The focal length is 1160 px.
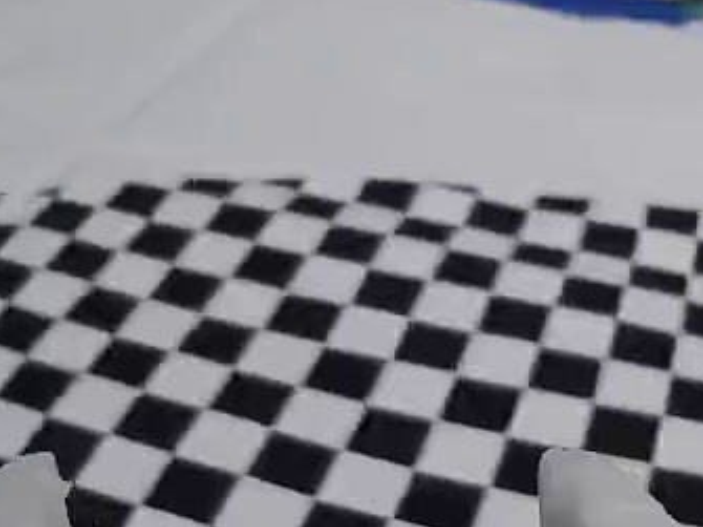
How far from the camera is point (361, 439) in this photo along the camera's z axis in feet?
1.005

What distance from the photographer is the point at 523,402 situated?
0.319 meters

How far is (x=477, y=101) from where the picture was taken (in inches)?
18.73

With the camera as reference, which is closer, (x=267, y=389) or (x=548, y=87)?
(x=267, y=389)

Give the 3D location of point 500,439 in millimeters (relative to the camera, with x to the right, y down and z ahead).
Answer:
(40, 47, 307)

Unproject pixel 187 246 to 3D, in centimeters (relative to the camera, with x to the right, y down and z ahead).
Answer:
(-5.5, -0.6, 38.1)

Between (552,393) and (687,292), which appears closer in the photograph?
(552,393)

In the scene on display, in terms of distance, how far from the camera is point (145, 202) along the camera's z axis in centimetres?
40.2

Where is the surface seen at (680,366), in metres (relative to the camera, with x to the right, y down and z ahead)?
(0.097, 0.030, 0.332)

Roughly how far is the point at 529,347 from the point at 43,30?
315 mm

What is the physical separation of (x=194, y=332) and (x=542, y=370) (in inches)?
4.08

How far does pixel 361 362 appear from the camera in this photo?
0.334 m

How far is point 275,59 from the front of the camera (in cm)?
50.6

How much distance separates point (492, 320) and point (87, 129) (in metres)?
0.192

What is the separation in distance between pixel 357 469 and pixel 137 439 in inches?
2.36

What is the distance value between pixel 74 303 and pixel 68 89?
15.7cm

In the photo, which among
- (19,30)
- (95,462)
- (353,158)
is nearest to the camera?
(95,462)

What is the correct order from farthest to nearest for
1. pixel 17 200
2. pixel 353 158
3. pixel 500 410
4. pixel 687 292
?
pixel 353 158
pixel 17 200
pixel 687 292
pixel 500 410

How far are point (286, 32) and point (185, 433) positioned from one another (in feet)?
0.894

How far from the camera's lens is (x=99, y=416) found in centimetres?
30.9

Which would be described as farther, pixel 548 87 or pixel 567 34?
pixel 567 34

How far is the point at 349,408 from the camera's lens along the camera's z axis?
31.7 centimetres

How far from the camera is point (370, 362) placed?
0.334 meters
